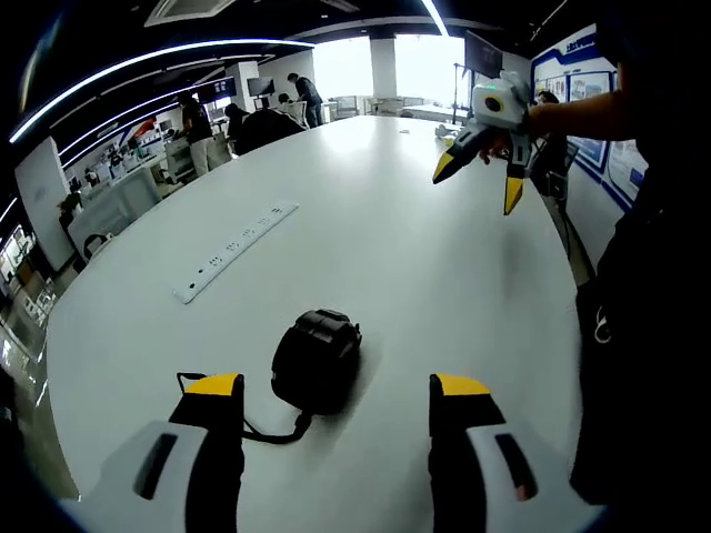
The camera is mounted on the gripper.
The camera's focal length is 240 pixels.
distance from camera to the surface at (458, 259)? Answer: Depth: 12.8 inches.
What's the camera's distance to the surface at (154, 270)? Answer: The depth is 13.7 inches.
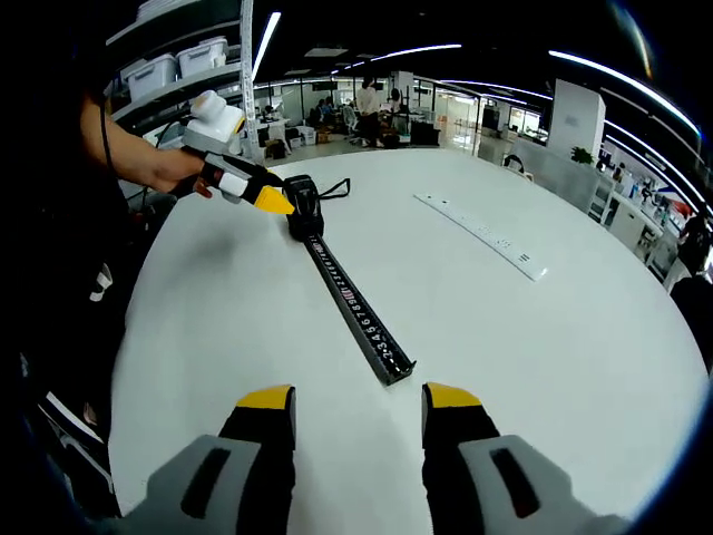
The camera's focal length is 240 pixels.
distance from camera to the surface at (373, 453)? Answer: Depth: 5.3 inches.
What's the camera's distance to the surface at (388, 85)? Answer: The depth is 179.1 inches.
